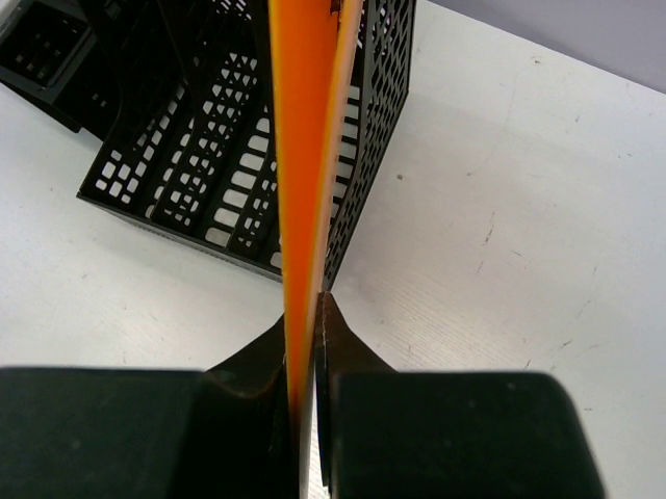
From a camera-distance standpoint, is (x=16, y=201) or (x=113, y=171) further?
(x=16, y=201)

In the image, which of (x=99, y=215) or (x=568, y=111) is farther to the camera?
(x=99, y=215)

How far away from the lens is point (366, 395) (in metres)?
0.033

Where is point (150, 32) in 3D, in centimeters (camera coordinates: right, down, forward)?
(-18.2, -22.2, 40.1)

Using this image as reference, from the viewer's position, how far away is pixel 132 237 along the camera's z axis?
0.471 metres

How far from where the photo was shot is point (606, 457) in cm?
36.1

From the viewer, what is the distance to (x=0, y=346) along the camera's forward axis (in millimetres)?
461

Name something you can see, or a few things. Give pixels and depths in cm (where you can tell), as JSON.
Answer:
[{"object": "rack", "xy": [208, 156], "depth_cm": 47.2}, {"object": "orange folder", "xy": [307, 156]}]

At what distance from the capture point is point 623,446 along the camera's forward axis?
0.361 m

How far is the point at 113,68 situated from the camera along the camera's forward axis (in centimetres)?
37.7

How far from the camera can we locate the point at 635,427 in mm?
364

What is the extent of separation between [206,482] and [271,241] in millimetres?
419

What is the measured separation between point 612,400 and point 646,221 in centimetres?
18.0

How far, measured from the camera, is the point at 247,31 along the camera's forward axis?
1.526 ft

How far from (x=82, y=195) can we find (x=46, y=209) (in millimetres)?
157

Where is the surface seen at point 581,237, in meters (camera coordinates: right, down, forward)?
(0.250, -0.018, 0.407)

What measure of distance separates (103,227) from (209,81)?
8.49 inches

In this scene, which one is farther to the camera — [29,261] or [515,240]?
[29,261]
